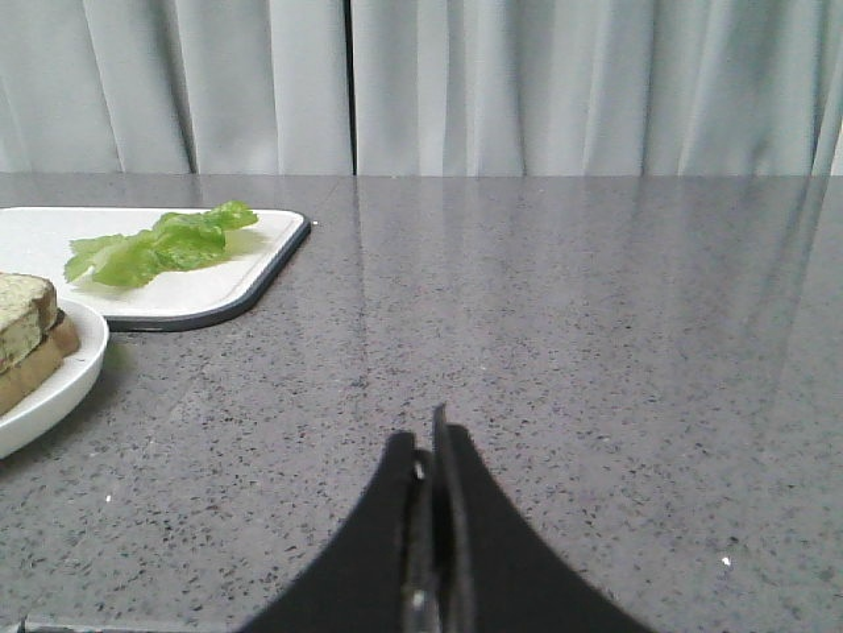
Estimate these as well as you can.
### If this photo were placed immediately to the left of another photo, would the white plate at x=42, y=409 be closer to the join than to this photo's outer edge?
no

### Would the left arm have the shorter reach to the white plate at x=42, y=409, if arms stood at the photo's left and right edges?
yes

